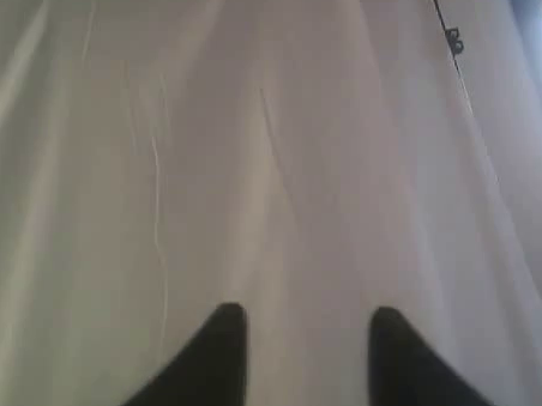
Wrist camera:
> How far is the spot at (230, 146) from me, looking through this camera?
34.0 inches.
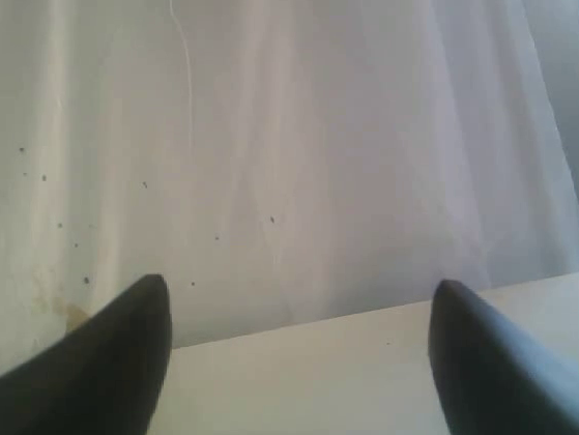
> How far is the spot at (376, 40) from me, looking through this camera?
29.8 inches.
